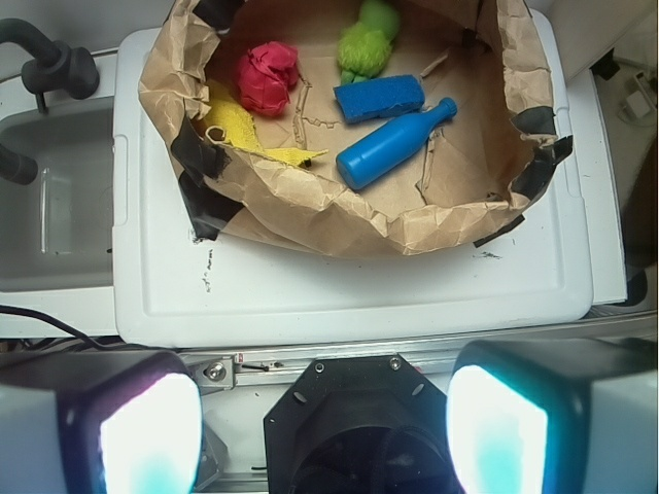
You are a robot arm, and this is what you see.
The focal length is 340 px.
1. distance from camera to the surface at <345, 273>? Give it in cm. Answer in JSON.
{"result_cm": 27.4}
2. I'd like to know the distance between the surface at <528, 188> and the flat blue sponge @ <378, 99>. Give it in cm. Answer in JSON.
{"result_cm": 14.3}
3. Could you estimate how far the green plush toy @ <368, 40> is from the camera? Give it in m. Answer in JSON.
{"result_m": 0.263}
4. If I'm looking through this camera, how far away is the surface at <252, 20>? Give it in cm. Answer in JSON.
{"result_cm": 26.7}
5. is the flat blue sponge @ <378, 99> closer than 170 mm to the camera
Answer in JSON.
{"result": false}
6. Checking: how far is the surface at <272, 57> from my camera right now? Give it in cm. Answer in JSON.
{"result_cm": 25.2}
